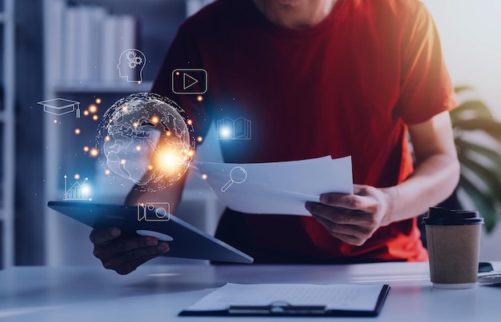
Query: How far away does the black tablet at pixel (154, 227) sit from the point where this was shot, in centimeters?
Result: 126 cm
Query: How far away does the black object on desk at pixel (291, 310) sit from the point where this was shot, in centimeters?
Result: 104 cm
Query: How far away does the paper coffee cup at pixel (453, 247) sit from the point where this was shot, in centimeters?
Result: 118 cm
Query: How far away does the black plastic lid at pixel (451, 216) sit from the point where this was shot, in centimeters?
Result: 119 cm
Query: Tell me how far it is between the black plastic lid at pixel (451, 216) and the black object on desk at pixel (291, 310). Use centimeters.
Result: 30 cm
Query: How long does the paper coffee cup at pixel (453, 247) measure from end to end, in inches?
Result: 4 in
